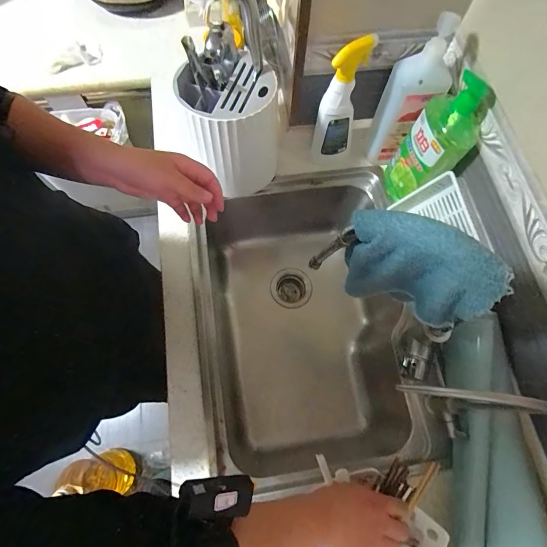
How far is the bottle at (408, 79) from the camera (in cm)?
62.1
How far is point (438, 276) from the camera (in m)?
0.375
